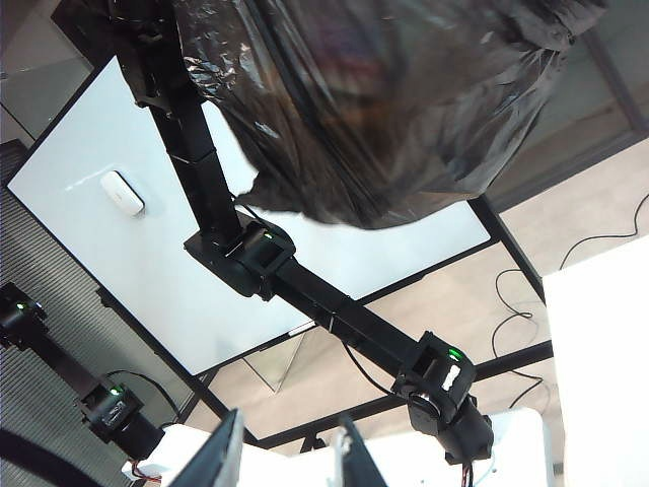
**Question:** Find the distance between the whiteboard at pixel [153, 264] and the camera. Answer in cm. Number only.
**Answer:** 136.4

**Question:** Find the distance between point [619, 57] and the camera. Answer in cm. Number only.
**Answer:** 240.3

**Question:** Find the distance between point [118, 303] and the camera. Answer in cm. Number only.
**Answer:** 147.6

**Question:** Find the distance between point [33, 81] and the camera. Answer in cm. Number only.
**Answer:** 256.2

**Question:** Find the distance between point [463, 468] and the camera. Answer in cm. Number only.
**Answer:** 50.4

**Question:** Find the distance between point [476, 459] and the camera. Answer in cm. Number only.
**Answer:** 50.1

